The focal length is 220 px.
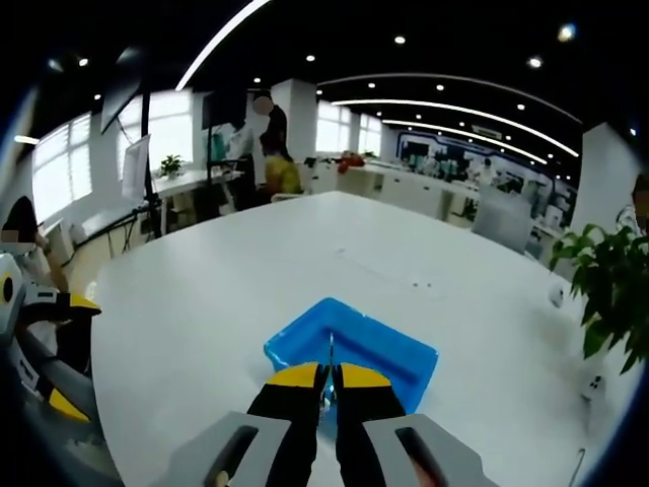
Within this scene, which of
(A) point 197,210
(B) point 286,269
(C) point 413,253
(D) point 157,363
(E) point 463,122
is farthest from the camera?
(E) point 463,122

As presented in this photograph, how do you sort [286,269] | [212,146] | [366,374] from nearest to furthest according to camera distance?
[366,374], [286,269], [212,146]

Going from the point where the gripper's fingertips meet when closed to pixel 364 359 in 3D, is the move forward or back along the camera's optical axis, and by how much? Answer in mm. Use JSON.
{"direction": "forward", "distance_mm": 133}

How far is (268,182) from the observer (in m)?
1.847

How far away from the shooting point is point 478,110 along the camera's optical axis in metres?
2.591

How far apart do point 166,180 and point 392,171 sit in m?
3.009

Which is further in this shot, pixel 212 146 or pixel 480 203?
pixel 212 146

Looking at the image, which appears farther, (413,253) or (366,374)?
(413,253)

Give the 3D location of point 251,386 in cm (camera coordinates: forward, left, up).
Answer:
(21.4, 9.0, -15.1)

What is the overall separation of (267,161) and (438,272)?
178.1 cm

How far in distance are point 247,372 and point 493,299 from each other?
0.501 m

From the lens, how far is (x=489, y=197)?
111.1 centimetres

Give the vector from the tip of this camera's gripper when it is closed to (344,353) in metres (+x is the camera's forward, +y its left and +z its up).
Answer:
(0.141, -0.018, -0.063)

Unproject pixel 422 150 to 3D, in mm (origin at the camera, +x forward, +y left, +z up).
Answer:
(4457, -2351, 2697)

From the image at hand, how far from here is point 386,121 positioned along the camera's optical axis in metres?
5.132

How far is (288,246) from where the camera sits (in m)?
0.536

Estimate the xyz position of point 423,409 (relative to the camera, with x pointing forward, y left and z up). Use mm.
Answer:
(192, -115, -179)

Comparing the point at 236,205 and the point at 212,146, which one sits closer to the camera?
the point at 212,146

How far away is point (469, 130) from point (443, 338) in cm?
592.3

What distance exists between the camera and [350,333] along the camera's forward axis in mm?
279

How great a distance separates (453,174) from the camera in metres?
4.188

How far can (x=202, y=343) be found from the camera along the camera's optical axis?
0.256 metres

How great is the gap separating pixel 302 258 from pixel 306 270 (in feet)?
0.167

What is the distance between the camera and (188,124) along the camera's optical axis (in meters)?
2.896

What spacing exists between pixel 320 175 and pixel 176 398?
342.6 cm

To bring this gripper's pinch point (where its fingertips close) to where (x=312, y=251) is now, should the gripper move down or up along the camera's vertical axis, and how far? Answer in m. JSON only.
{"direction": "up", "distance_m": 0.082}

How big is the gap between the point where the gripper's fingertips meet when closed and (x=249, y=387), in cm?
15.8
